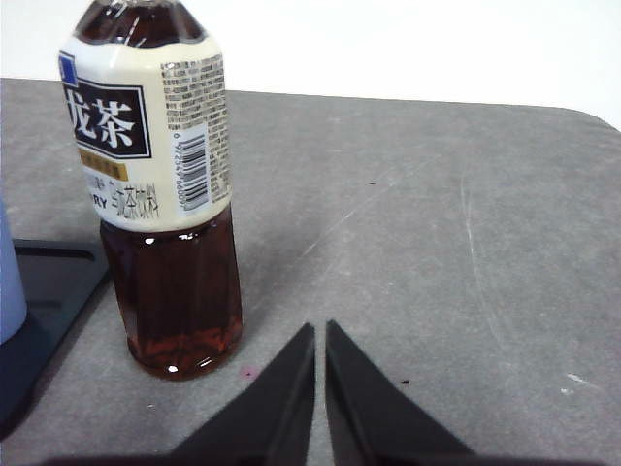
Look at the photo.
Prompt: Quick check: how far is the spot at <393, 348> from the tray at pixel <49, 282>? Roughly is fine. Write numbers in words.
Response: twenty-three centimetres

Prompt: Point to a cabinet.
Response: not in frame

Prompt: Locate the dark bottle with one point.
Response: <164, 183>

